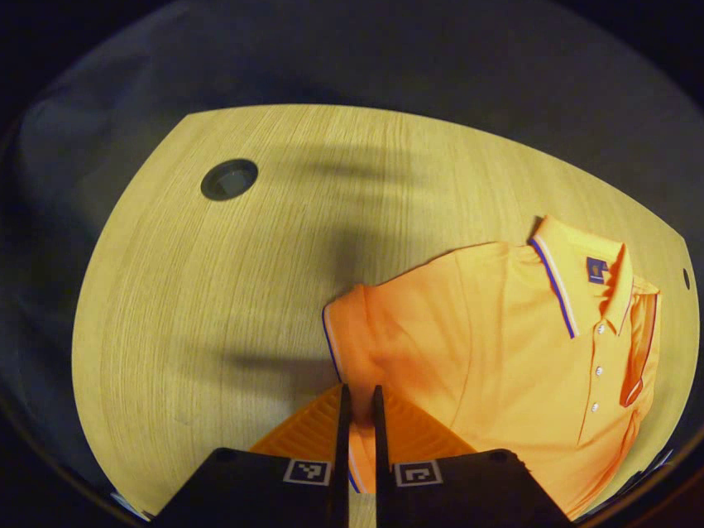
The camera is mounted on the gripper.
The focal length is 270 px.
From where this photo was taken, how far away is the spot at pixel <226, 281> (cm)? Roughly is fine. It's about 17cm away.
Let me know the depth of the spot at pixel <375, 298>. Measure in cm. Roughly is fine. 17cm from the camera.
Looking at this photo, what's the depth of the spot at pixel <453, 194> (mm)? Looks like 220mm.
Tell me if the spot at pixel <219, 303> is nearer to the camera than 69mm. no
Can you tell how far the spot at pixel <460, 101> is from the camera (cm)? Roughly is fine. It's 24cm away.
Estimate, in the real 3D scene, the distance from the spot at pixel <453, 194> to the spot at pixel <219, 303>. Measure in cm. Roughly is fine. It's about 22cm.
